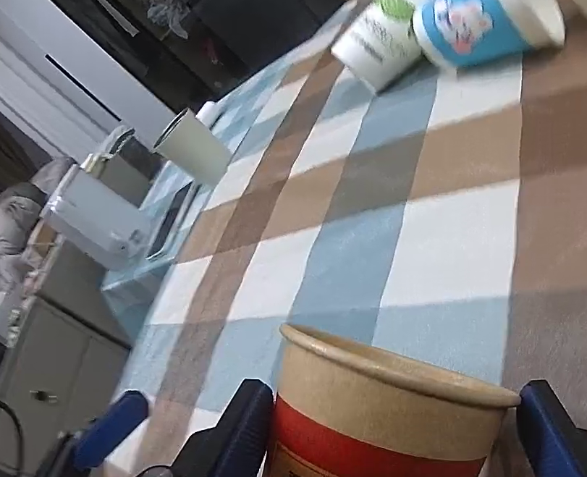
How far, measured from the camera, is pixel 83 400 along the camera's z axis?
3.294ft

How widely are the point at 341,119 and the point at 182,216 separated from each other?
506 millimetres

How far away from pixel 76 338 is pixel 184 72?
77.60 inches

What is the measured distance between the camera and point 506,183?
0.643ft

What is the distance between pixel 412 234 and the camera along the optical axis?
22.2cm

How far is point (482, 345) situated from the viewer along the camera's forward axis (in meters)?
0.156

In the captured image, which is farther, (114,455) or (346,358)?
(114,455)

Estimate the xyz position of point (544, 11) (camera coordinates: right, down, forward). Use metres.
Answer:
(0.146, -0.148, 0.219)

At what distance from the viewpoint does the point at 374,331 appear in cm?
20.1

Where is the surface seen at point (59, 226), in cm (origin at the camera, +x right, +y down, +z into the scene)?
(-48.3, -3.3, 82.0)

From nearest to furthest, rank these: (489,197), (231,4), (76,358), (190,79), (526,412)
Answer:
(526,412) → (489,197) → (76,358) → (231,4) → (190,79)

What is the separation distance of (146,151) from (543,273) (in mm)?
1724

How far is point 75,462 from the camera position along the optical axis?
0.676ft

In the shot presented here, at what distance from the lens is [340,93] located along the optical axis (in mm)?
405

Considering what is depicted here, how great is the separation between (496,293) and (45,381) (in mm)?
1101

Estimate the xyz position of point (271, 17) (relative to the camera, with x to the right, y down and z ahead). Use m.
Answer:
(-0.152, -1.038, 1.924)

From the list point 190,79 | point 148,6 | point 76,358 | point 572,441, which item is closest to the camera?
point 572,441

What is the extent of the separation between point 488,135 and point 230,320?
202 millimetres

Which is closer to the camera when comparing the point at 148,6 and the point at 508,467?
the point at 508,467

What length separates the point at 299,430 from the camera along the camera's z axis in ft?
0.313

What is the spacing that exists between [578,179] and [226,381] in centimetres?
22.5

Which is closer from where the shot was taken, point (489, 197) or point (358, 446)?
point (358, 446)

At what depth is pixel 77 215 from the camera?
0.785m
